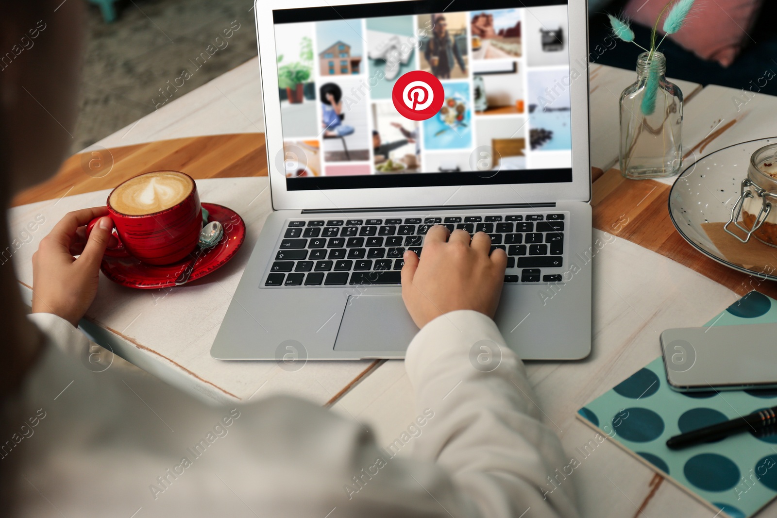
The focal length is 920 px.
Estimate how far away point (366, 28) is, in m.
0.895
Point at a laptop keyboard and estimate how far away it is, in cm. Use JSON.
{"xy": [403, 234], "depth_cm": 88.0}
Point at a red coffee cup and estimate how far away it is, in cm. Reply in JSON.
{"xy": [156, 226], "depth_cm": 83.8}
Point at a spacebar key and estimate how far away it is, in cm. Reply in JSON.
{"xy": [376, 277], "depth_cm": 83.6}
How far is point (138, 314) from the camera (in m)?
0.846
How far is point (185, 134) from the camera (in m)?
1.120
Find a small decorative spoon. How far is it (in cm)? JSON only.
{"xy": [204, 244], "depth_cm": 89.2}
